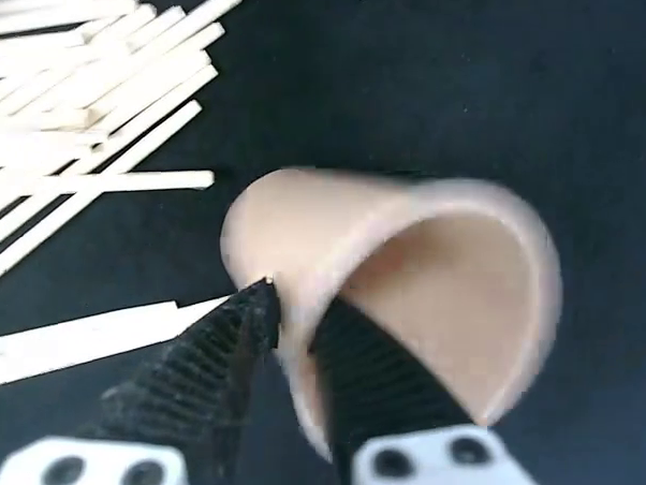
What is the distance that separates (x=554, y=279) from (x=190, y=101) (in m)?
0.173

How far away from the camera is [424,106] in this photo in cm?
19.1

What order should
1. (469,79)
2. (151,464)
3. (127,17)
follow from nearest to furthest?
(151,464)
(127,17)
(469,79)

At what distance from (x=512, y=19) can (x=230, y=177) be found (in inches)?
4.87

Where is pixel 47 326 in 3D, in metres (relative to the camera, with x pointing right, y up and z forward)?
(-0.112, -0.034, 0.197)

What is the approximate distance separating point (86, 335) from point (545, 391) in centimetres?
20.8

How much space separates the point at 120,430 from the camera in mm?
83

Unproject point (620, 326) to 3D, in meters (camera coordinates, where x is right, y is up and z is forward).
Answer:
(0.139, -0.039, 0.233)

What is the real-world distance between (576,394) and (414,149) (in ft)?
0.478

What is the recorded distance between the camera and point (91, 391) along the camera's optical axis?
0.211 metres

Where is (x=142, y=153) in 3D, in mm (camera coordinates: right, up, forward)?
(-67, 33, 179)

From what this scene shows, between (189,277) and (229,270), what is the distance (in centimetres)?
1.8

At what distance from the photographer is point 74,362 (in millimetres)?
205

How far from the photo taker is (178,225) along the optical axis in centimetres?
19.1

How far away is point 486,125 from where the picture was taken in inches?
7.79

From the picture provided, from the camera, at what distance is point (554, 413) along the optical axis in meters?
0.241

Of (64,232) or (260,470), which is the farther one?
(260,470)

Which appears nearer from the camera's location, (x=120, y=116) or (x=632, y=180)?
(x=120, y=116)

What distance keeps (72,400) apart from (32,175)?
0.100 meters

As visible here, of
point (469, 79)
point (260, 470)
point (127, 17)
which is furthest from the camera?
point (260, 470)

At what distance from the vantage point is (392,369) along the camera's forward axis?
0.337ft

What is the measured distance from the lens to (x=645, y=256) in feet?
0.744

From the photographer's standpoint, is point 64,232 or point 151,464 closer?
point 151,464
